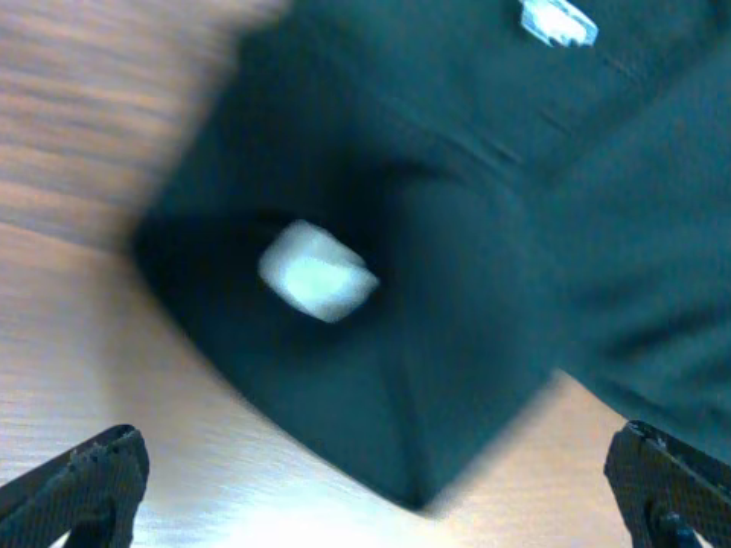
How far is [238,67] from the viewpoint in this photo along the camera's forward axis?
0.671 ft

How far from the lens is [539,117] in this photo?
0.240m

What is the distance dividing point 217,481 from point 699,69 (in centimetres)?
32.3

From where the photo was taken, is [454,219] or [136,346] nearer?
[136,346]

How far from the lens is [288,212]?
19.8 cm

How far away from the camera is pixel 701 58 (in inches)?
10.81

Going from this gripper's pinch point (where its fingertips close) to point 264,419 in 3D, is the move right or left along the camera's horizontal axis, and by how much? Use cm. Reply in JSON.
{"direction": "left", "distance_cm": 3.9}

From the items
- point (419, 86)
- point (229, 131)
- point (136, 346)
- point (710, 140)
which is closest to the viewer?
point (136, 346)

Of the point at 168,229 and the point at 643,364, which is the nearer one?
the point at 168,229

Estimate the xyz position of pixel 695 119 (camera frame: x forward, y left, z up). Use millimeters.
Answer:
(267, -183, 86)

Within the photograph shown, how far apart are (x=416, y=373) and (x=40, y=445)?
13.3 cm

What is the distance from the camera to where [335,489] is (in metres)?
0.184

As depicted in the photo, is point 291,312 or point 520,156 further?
point 520,156

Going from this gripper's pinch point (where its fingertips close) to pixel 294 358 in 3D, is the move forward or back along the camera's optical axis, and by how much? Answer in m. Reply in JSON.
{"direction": "forward", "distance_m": 0.093}

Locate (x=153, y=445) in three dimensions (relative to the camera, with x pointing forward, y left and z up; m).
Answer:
(0.170, 0.073, -0.059)

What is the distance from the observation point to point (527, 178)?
0.767 feet

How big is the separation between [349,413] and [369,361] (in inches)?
0.83

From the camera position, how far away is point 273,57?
8.25 inches

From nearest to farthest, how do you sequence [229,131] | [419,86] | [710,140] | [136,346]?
[136,346] < [229,131] < [419,86] < [710,140]

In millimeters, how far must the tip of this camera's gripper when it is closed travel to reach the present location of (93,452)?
48

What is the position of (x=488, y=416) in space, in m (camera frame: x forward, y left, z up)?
(0.206, -0.051, -0.060)

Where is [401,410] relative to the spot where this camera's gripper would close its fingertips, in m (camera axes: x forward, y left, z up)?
(0.101, -0.012, -0.020)

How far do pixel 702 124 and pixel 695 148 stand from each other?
0.017 m

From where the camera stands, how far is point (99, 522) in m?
0.083

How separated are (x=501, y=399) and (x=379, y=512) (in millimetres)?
68

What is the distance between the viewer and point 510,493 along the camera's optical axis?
20.2 cm

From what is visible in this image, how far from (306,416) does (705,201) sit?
0.781ft
